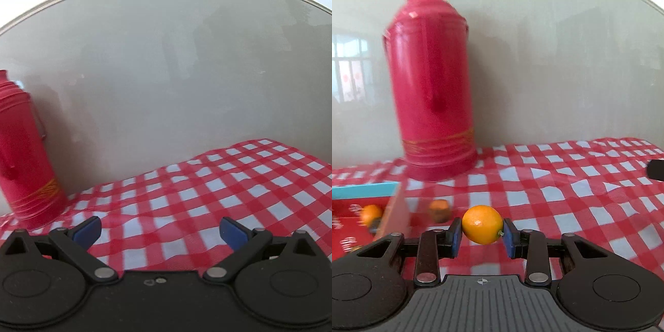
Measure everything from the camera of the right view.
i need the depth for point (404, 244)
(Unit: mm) 83 mm
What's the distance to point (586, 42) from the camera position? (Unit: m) 0.387 m
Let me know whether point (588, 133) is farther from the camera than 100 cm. Nope
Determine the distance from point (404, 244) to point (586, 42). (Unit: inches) 21.9 in
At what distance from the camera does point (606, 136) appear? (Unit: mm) 512 mm
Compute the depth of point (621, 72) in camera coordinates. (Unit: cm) 43.0 cm
